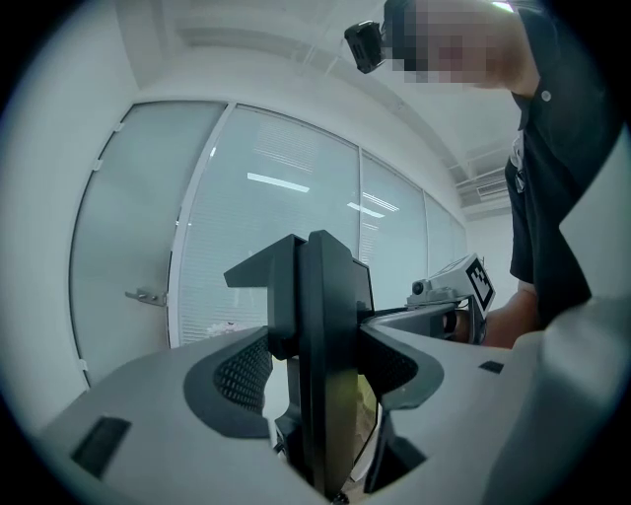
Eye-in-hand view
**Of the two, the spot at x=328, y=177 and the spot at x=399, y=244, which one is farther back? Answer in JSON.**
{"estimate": "spot at x=399, y=244"}

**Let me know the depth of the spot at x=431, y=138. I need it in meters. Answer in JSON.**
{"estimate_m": 1.75}

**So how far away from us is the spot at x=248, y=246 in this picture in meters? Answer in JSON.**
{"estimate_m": 0.77}

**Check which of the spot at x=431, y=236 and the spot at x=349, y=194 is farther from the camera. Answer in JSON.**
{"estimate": "spot at x=431, y=236"}

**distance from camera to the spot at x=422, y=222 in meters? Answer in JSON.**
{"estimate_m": 1.52}

